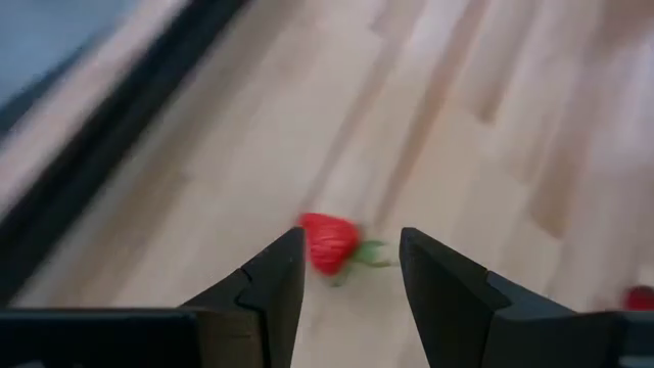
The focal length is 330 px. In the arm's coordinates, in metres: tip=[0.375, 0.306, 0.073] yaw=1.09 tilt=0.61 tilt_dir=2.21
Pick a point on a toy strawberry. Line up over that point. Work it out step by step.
Toy strawberry: pixel (329, 242)
Spot straight below the gripper: (310, 247)
Offset right in the picture ≈ 0.010 m
Offset up in the picture ≈ 0.003 m
Picture right, in the arm's axes = (cos(yaw), sin(yaw)) = (cos(1.09), sin(1.09)) = (0.462, 0.887)
Picture up, in the arm's axes = (-sin(yaw), cos(yaw)) = (-0.887, 0.462)
Move = offset right · picture right + offset up · picture up = 0.010 · (0.462, 0.887) + 0.003 · (-0.887, 0.462) = (0.002, 0.010) m
New position = tip + move = (0.375, 0.306) + (0.002, 0.010) = (0.377, 0.316) m
Length of the move = √(0.002² + 0.010²) = 0.010 m
Lined up already (within 0.02 m)? 0.010 < 0.02, so yes
